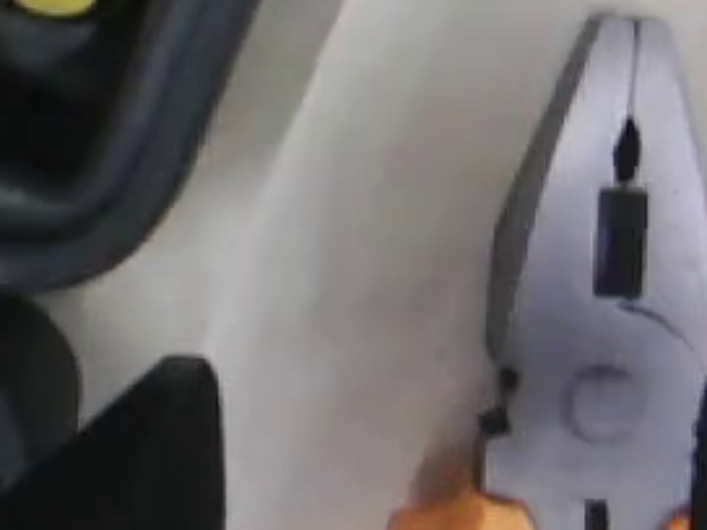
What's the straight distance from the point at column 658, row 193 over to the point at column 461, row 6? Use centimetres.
3.0 centimetres
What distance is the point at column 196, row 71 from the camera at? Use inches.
4.7 inches
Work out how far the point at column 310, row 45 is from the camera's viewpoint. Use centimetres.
14.4 centimetres
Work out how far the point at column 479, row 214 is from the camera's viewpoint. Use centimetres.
14.9 centimetres
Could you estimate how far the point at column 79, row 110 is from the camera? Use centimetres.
13.0 centimetres
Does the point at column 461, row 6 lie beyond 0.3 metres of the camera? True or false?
False
